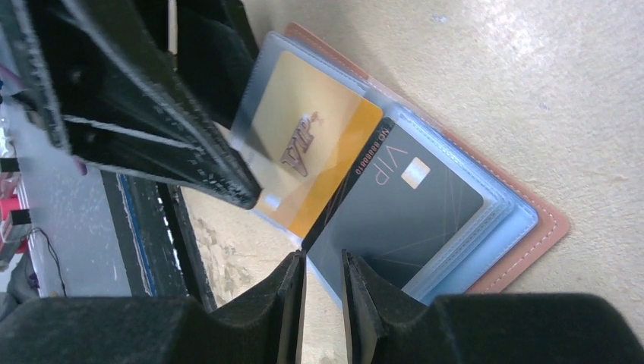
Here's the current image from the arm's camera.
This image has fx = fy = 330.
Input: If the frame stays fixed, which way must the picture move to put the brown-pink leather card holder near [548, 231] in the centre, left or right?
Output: left
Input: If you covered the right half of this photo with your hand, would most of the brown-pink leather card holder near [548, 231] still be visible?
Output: no
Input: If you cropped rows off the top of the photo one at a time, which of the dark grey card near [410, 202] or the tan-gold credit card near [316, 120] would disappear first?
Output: the tan-gold credit card
